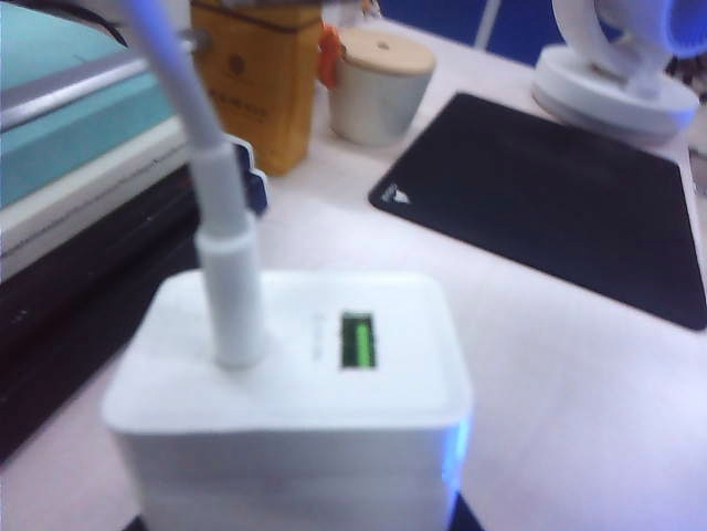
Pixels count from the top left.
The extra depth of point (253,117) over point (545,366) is 0.083 m.
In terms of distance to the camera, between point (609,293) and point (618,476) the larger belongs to point (609,293).
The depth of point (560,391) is 0.292 m.
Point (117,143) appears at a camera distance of 0.276 m.
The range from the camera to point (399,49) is 0.467 m.
